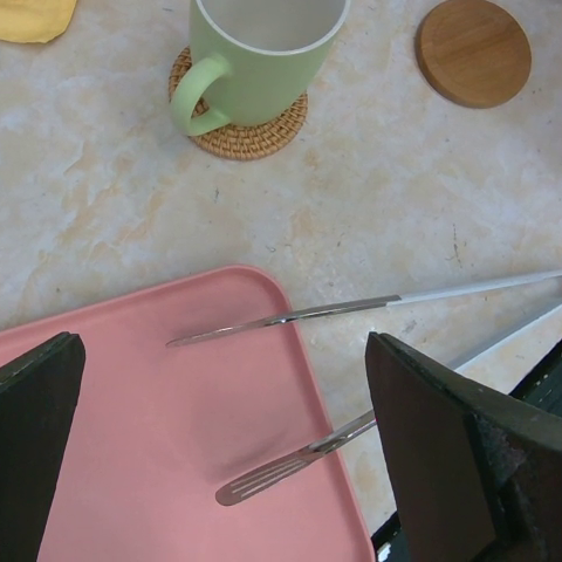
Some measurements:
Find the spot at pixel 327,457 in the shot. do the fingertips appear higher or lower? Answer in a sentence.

In the shot, the fingertips appear higher than the spot at pixel 327,457.

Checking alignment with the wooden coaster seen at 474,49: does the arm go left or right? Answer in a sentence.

Aligning the TCP with the wooden coaster seen at 474,49 requires a shift to the right.

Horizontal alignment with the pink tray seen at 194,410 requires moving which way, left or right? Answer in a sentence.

Compared with the jaws, the pink tray seen at 194,410 is off to the left.

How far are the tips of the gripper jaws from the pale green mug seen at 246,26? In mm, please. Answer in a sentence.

The distance from the fingertips to the pale green mug seen at 246,26 is 260 mm.

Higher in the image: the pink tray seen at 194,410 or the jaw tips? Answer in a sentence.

In the image, the jaw tips appear higher than the pink tray seen at 194,410.

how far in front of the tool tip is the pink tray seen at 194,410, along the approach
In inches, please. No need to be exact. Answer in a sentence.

The along-axis distance from the fingertips to the pink tray seen at 194,410 works out to 2 in.

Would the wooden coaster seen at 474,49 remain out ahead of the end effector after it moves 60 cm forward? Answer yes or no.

No

